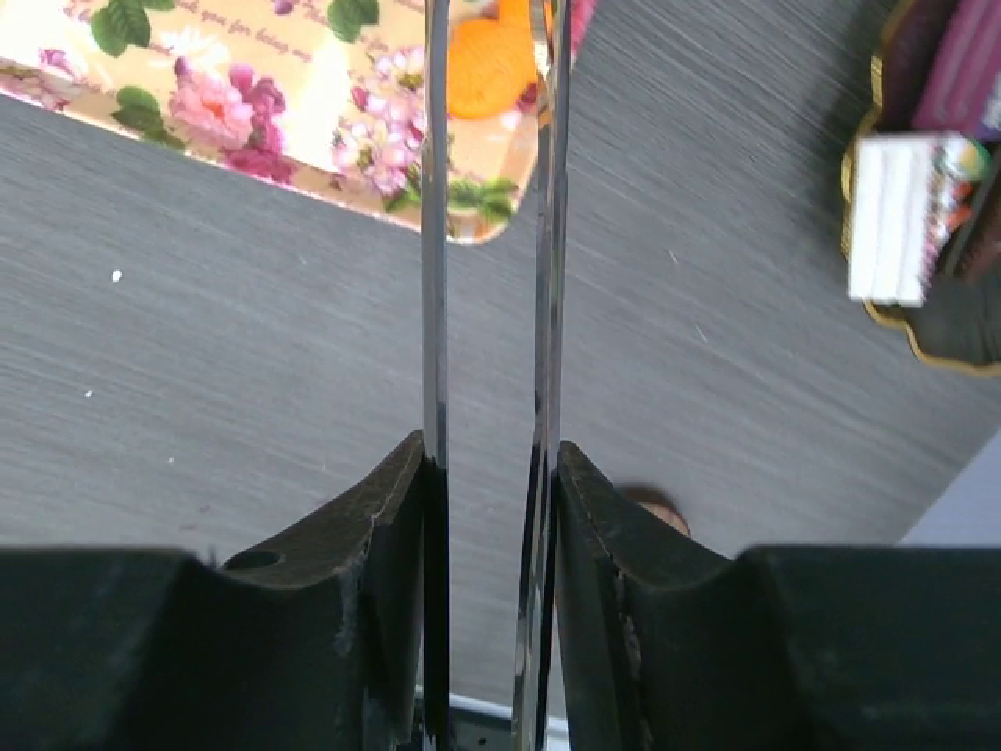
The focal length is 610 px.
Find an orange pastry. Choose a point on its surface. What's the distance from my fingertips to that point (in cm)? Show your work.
Where the fingertips would meet: at (491, 449), depth ≈ 14.9 cm
Orange pastry: at (491, 66), depth ≈ 24.5 cm
Ahead = object depth - fingertip depth = 24.5 - 14.9 = 9.6 cm
Right of the fingertips ≈ -0.2 cm
Down from the fingertips ≈ -14.2 cm
Straight-line distance = √(ahead² + right² + down²) = √(9.6² + (-0.2)² + (-14.2)²) = 17.1 cm
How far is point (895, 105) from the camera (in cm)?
27.2
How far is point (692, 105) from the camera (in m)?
0.286
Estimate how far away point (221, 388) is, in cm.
30.1
